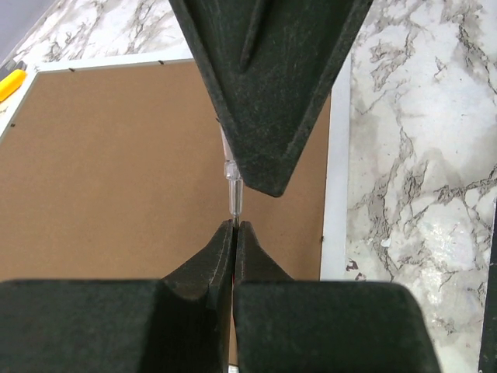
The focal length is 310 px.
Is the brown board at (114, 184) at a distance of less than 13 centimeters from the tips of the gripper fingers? No
